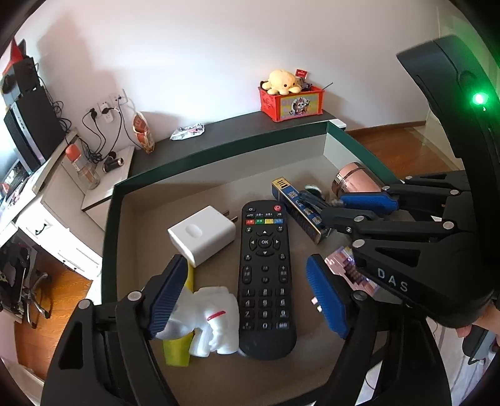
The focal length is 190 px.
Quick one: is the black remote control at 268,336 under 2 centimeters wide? no
